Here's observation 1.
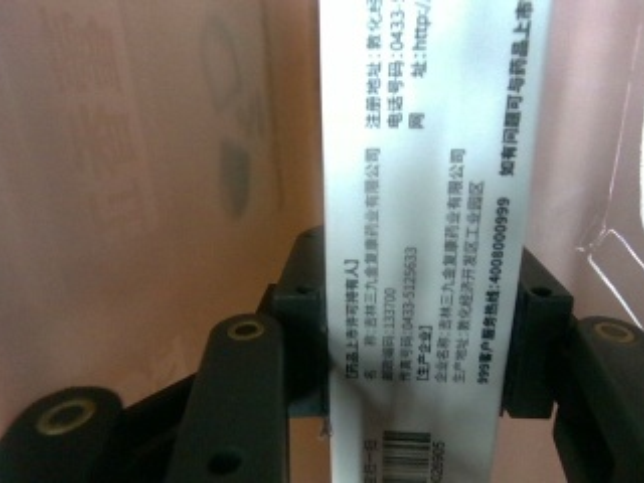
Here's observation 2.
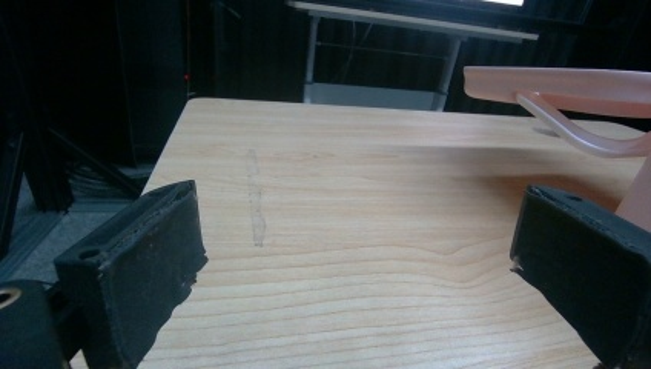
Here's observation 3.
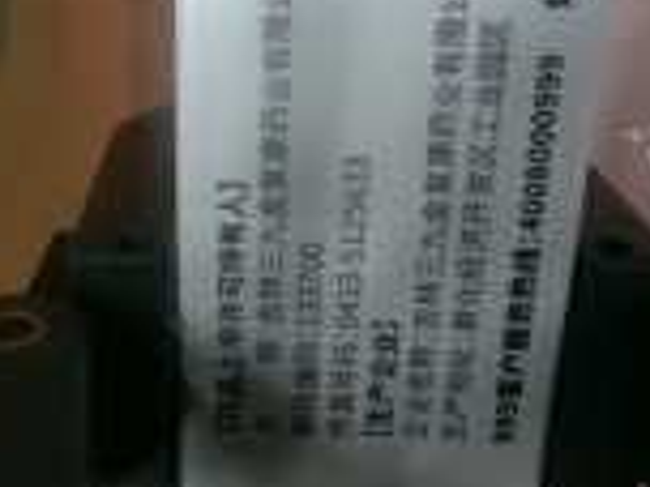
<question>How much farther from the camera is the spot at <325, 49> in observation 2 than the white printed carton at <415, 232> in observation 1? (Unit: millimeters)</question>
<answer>1548 millimeters</answer>
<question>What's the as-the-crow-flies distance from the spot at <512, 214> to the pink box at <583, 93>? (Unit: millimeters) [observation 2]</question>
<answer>roughly 109 millimeters</answer>
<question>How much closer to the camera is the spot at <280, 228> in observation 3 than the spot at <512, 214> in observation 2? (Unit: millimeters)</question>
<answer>216 millimeters</answer>
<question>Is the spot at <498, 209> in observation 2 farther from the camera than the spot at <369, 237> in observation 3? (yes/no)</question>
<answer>yes</answer>
